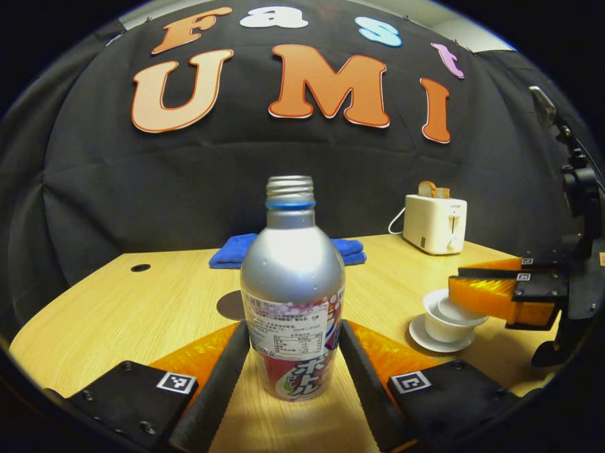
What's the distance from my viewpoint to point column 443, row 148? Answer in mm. Estimated at 554 millimetres.
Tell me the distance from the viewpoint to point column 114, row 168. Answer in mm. That's 389 millimetres.
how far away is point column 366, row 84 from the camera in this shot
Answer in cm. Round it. Approximately 48 centimetres.
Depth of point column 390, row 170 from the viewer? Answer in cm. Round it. 59 centimetres.
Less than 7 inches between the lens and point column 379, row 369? Yes
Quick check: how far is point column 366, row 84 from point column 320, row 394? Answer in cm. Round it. Close to 74 centimetres.
